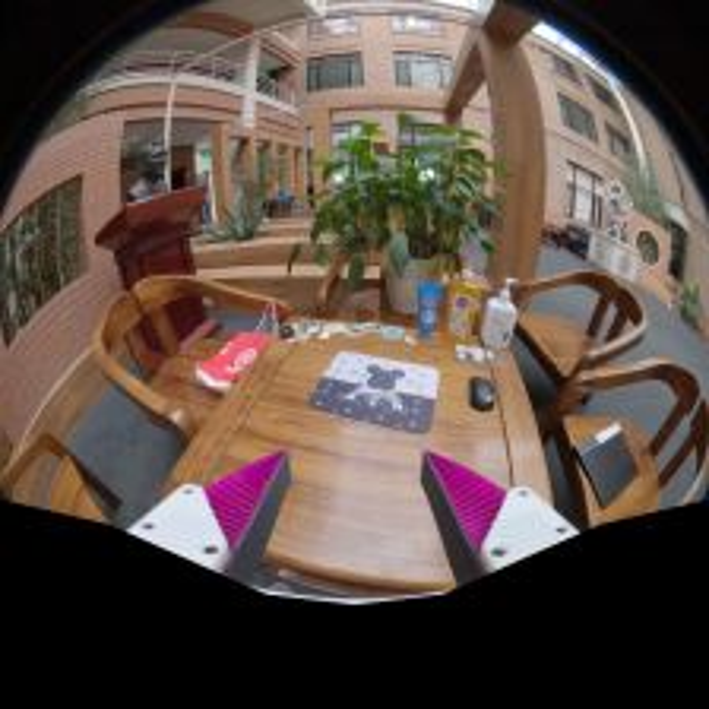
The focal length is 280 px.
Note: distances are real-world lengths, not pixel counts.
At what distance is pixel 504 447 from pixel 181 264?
6.181 ft

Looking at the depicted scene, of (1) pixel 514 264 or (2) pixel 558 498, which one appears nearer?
(2) pixel 558 498

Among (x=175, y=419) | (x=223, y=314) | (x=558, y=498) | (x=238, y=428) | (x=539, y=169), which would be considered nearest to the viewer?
(x=238, y=428)

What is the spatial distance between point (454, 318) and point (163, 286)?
1099mm

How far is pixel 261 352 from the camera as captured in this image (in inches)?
28.07

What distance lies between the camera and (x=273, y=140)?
5.010m

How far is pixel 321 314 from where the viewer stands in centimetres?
111.6

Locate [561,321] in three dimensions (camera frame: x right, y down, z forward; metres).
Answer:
(1.162, -0.182, 1.224)

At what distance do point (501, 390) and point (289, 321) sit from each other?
2.118 feet

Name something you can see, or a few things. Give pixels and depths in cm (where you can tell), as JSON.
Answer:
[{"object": "leafy plant", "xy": [397, 191]}, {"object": "wooden table", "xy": [349, 460], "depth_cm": 44.9}, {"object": "small black mouse", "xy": [482, 394], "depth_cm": 53.5}, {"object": "yellow bottle", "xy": [463, 311], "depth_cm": 67.6}]

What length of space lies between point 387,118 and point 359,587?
25.054 ft

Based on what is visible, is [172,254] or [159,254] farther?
[172,254]

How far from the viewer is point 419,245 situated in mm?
1051

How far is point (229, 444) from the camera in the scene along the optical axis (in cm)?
46.9

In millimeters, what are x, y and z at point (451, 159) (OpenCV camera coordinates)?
(383, -773, 851)

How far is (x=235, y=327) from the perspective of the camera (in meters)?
2.209

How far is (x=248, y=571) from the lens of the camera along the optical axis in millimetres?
70

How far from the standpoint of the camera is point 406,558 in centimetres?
30.0
